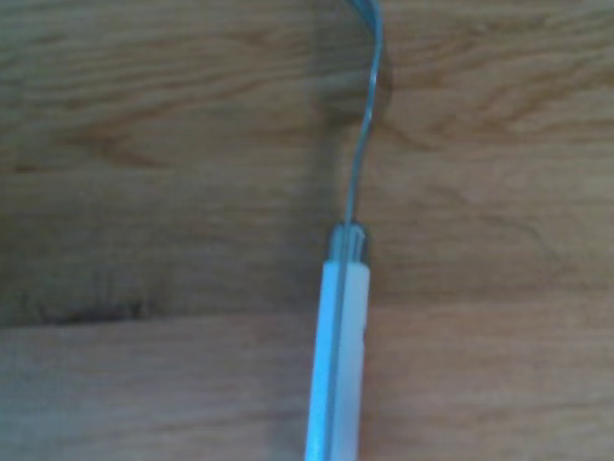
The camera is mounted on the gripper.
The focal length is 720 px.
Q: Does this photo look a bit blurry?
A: Yes, it does.
Q: Could you check if the point at [342, 341] is closer to the camera than 400 mm?
A: Yes.
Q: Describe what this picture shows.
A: A metal utensil with a white handle is seen edge-on against a brown wooden surface.
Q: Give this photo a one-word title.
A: Utensil
